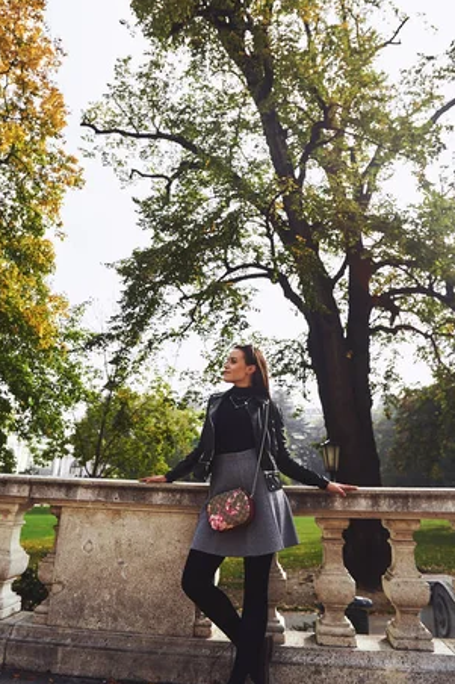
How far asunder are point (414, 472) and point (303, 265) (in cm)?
3581

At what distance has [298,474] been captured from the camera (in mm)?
3187

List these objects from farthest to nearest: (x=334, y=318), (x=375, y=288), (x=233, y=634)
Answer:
(x=375, y=288) > (x=334, y=318) > (x=233, y=634)

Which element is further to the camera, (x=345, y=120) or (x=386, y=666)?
(x=345, y=120)

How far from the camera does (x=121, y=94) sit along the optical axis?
13890mm

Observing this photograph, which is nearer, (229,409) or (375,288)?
(229,409)

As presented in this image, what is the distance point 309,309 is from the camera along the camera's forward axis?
36.9ft

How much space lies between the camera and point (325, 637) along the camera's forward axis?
128 inches

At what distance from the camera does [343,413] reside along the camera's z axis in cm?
1150

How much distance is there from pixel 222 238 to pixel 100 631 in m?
8.09

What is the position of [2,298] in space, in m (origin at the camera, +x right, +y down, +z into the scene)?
(-6.50, -1.26, 13.91)

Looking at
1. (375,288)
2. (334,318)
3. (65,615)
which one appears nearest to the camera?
(65,615)

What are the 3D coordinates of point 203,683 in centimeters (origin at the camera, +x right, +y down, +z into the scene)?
(-15, 211, 317)

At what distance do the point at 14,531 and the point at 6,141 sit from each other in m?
12.7

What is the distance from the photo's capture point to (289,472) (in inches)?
127

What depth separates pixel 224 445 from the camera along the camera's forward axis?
3134mm

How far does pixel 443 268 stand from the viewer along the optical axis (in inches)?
418

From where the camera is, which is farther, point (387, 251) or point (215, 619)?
point (387, 251)

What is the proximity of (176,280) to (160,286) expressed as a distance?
0.56m

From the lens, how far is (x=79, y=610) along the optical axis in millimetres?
3456

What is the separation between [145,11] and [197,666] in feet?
39.5

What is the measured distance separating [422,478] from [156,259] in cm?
3709

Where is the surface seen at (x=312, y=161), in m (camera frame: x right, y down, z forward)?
(2.29, -4.88, 12.75)
